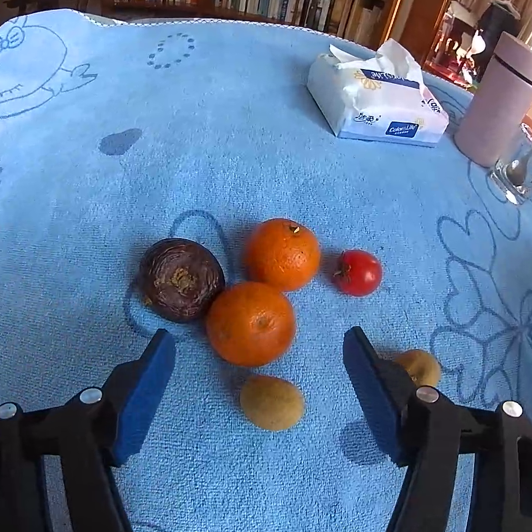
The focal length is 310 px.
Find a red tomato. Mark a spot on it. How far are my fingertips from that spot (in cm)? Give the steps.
Where the fingertips would meet: pixel (258, 333), depth ≈ 13.1 cm
Red tomato: pixel (357, 273), depth ≈ 16.2 cm
Ahead = object depth - fingertip depth = 16.2 - 13.1 = 3.1 cm
Right of the fingertips ≈ 5.3 cm
Down from the fingertips ≈ -2.3 cm
Total distance = √(ahead² + right² + down²) = √(3.1² + 5.3² + (-2.3)²) = 6.6 cm
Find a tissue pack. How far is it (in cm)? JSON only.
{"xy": [377, 102], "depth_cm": 23.2}
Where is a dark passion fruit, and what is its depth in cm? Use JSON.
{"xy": [182, 278], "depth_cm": 14.1}
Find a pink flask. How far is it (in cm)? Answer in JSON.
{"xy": [500, 105], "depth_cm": 22.9}
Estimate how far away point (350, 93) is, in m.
0.228
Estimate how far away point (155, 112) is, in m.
0.233
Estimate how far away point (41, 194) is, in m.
0.173
